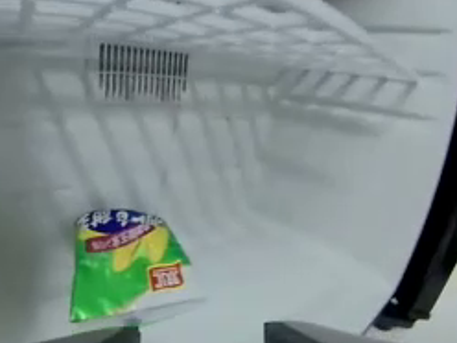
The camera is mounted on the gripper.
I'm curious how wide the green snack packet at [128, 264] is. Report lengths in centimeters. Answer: 8.5 centimeters.
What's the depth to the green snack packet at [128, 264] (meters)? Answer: 0.189 meters.
